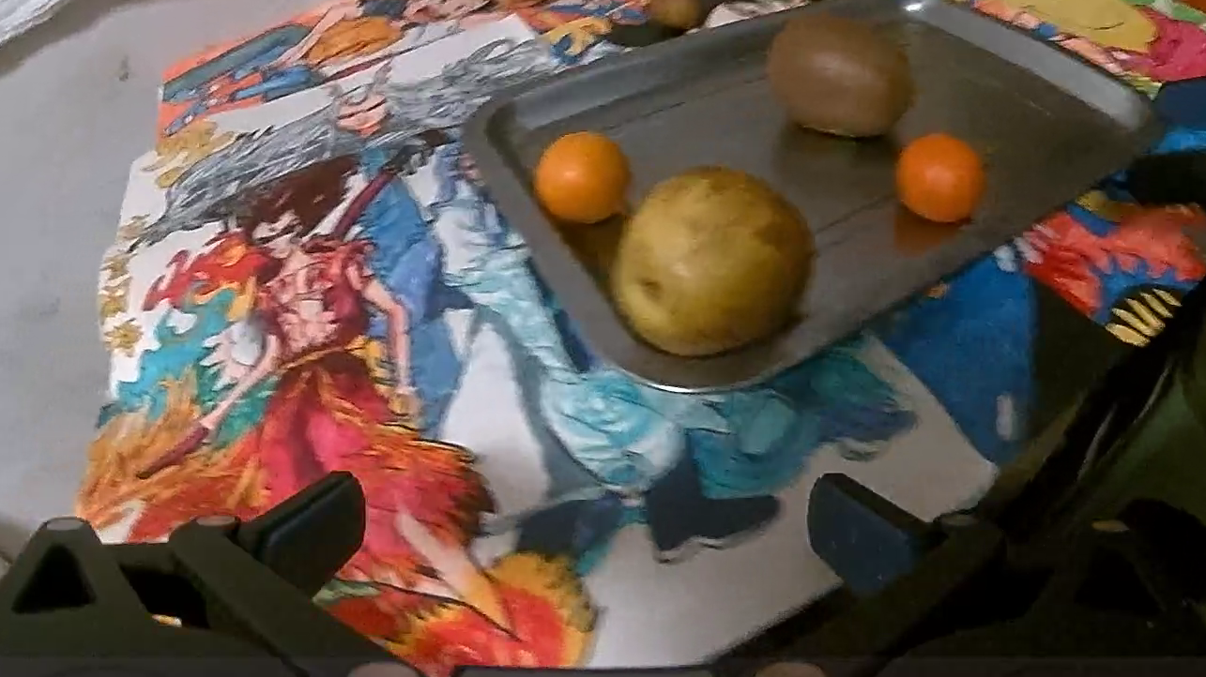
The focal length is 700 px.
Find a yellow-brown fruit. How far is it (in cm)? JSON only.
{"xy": [712, 261], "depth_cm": 17.4}
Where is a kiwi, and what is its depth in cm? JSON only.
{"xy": [841, 75], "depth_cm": 25.3}
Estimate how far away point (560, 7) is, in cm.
41.9
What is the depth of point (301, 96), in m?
0.382
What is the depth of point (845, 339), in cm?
18.9
